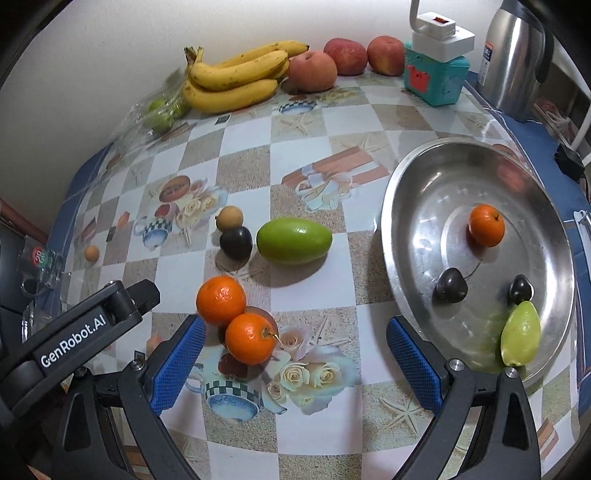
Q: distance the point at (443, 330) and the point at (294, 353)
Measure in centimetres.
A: 11.9 cm
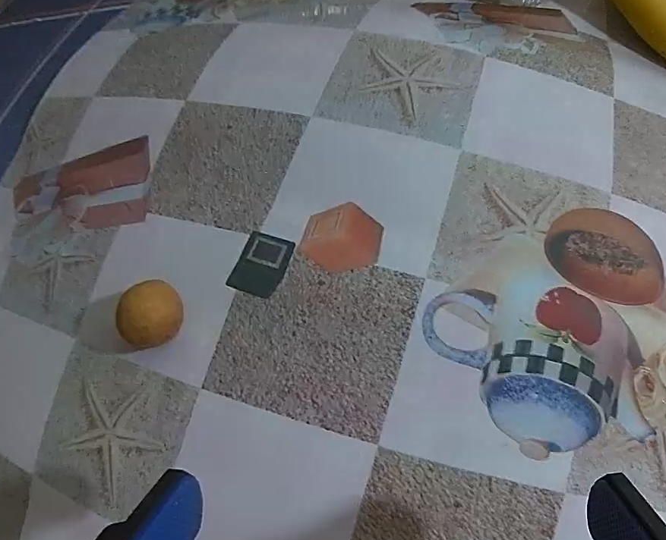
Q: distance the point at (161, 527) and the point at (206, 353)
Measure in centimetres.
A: 8.7 cm
